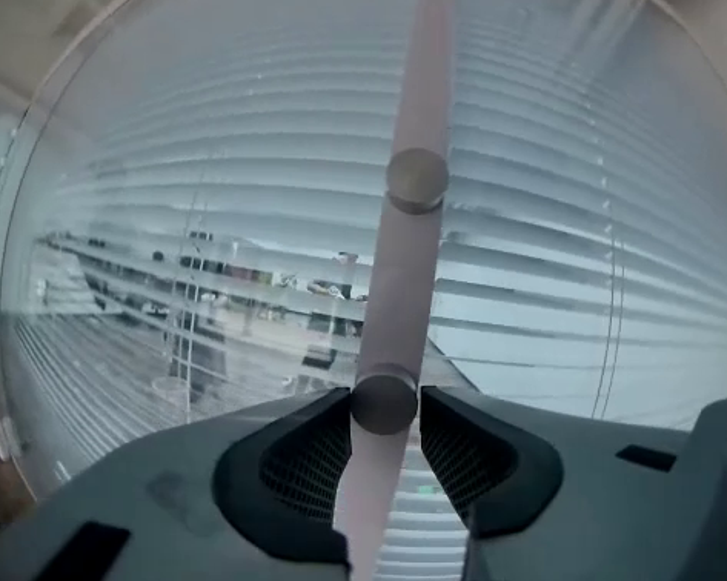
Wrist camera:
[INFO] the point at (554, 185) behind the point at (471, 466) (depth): 57 mm.
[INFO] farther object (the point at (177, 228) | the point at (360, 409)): The point at (177, 228).
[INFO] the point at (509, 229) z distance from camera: 129 mm.
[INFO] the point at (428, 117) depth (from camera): 108 mm.
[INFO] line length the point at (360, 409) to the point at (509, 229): 136 mm.
